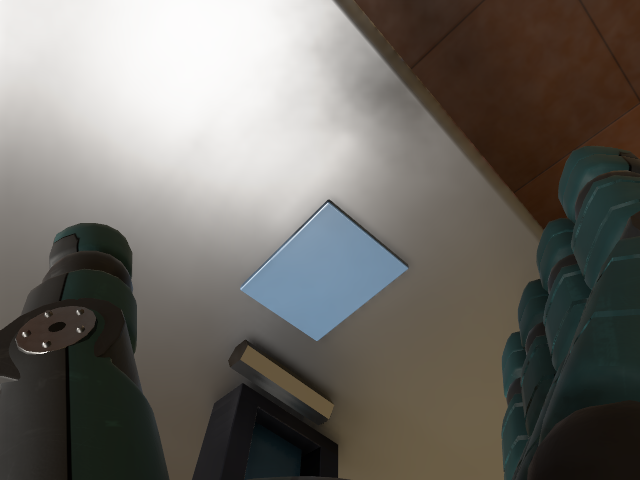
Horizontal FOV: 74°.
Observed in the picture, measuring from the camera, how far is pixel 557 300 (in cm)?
12.7

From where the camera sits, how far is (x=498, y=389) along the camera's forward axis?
0.520 m

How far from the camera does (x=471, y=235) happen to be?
40.7 centimetres

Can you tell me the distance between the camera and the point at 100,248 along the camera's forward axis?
0.510 feet

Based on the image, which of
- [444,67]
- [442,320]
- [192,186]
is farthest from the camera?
[444,67]

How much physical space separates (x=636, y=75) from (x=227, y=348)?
111.4 centimetres

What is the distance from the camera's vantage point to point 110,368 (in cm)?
10.2

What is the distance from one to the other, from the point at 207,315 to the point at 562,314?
40.8cm

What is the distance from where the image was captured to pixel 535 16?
0.937 meters

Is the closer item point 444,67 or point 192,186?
point 192,186

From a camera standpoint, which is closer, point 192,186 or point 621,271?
point 621,271

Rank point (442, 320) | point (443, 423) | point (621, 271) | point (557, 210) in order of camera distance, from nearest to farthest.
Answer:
1. point (621, 271)
2. point (442, 320)
3. point (443, 423)
4. point (557, 210)

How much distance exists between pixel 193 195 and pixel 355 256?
0.165 metres

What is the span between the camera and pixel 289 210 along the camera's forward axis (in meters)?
0.400

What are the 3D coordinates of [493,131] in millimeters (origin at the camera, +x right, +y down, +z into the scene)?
(442, -276, 1073)

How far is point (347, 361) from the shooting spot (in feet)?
1.652

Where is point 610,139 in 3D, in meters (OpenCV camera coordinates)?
(0.740, -0.256, 1.074)

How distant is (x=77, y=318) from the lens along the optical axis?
0.112 m

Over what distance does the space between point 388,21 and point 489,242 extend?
734 millimetres

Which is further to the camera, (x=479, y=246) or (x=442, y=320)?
(x=442, y=320)

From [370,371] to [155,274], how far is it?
27.3 centimetres

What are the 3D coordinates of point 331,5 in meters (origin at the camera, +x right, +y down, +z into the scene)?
(0.008, -0.172, 0.309)

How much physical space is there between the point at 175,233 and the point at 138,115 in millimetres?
117
